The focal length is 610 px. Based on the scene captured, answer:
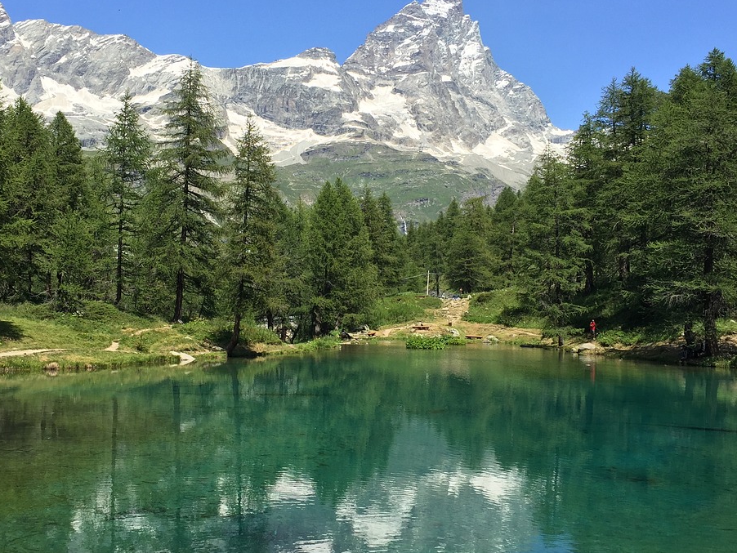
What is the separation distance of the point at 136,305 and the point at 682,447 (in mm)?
41685

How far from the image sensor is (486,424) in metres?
22.9

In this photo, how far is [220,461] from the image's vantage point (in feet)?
53.4

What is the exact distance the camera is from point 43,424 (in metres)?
19.4

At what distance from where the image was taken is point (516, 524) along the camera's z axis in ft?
42.2

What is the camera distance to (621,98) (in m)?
56.7

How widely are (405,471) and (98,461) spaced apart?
8066 millimetres

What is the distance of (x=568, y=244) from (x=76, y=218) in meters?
41.2

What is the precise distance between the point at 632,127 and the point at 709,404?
3683cm

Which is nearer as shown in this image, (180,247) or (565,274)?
(180,247)

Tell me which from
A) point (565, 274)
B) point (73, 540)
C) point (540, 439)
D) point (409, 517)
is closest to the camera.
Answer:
point (73, 540)

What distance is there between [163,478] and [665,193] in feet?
128

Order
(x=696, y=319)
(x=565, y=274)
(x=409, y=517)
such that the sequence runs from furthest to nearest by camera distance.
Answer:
(x=565, y=274) > (x=696, y=319) > (x=409, y=517)

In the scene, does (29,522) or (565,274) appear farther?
(565,274)

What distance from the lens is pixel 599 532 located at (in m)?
12.4

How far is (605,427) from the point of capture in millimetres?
22586

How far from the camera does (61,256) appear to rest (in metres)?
43.6

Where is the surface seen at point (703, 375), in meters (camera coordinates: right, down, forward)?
(18.69, 5.55, 36.08)

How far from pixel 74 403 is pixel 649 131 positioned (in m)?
51.1

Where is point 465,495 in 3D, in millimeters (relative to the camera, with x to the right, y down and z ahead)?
(2217, 5088, 14488)

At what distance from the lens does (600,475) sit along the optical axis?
16.5m

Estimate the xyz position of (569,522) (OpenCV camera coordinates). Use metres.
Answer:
(4.09, 5.06, 13.02)

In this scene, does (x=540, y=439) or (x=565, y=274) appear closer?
(x=540, y=439)
